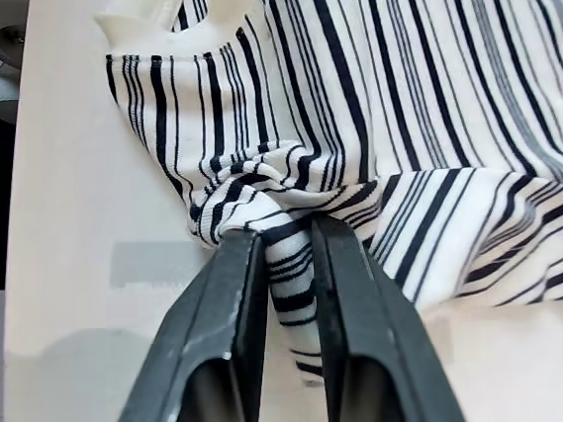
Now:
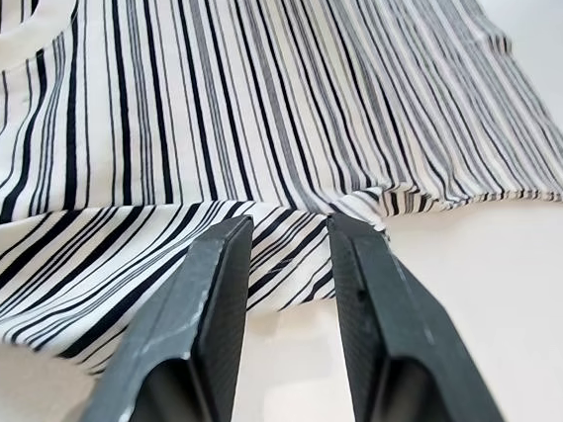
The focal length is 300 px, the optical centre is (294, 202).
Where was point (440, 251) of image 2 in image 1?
out of view
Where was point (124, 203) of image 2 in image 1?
moved
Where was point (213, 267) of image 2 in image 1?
on the gripper
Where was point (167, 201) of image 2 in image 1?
moved
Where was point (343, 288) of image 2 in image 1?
on the gripper
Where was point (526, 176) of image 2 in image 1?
out of view
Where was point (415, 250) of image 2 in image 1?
out of view
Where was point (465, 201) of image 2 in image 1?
out of view
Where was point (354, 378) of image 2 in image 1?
on the gripper
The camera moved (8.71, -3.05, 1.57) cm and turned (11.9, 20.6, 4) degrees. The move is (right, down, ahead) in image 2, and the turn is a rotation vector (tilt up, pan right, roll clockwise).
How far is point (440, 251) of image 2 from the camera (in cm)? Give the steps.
In image 1: out of view, so can't triangulate
Depth by eye ≈ 18.7 cm
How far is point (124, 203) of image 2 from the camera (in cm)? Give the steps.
In image 1: it moved, so can't triangulate
Depth by eye ≈ 13.6 cm
